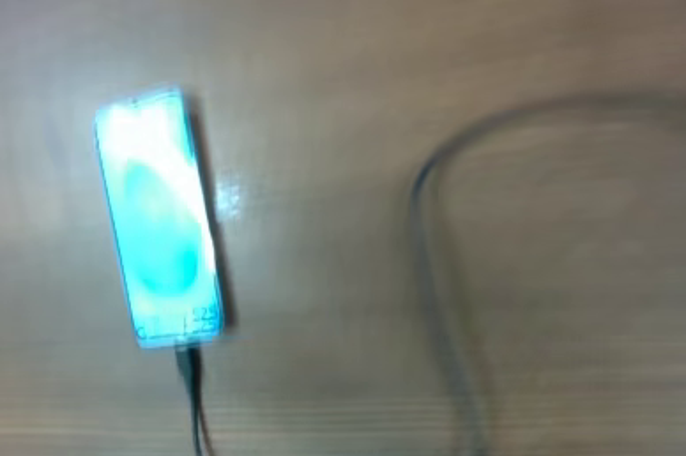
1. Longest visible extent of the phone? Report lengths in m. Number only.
0.154
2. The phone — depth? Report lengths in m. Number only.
0.345
